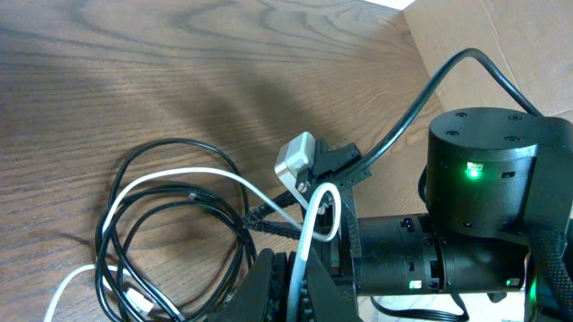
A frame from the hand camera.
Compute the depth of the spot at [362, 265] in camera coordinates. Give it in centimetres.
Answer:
Its depth is about 19.2 cm.
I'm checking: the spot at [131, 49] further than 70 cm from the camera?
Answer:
No
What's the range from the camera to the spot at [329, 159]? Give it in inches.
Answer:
Depth: 7.3 in.
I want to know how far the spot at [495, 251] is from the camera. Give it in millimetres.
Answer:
177 mm.
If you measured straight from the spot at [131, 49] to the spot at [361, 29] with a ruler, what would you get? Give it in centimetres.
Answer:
Around 50.2 cm.
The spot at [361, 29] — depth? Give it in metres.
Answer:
Around 0.638 m.
